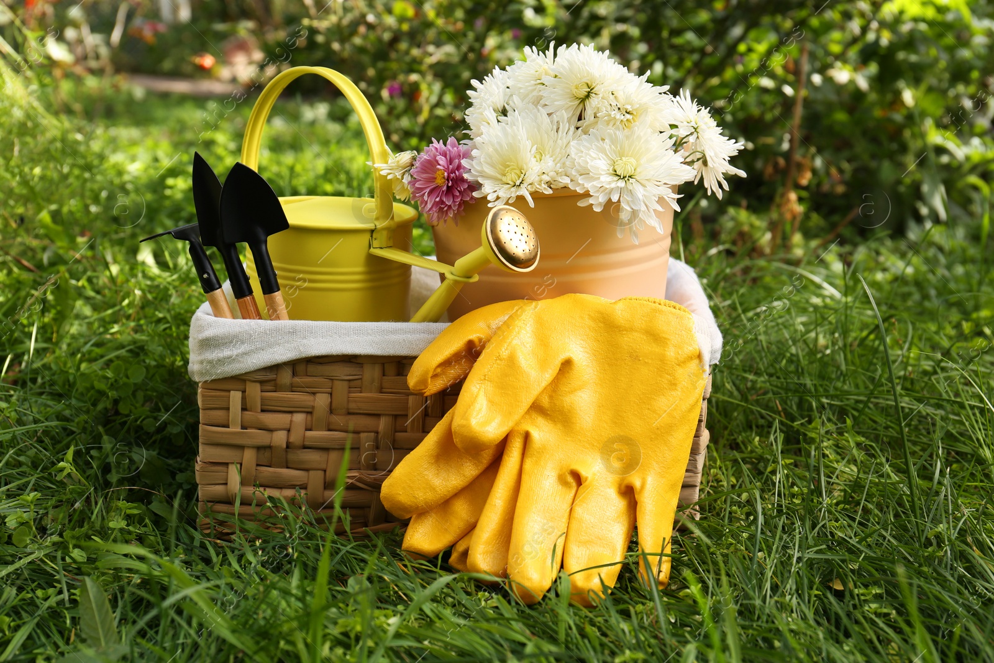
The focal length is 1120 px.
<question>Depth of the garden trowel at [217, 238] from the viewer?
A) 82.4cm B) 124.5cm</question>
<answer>A</answer>
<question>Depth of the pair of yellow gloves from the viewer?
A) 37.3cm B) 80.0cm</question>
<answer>B</answer>
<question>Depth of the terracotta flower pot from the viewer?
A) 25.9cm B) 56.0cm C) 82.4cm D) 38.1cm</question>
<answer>C</answer>
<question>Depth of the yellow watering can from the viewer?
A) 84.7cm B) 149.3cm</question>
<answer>A</answer>
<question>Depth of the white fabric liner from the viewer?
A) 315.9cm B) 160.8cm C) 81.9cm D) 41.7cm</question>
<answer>C</answer>
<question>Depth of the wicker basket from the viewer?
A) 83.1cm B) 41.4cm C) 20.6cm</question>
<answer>A</answer>
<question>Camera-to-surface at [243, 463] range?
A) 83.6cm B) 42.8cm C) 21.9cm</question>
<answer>A</answer>
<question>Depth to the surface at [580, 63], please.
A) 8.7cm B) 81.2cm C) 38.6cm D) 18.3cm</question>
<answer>B</answer>
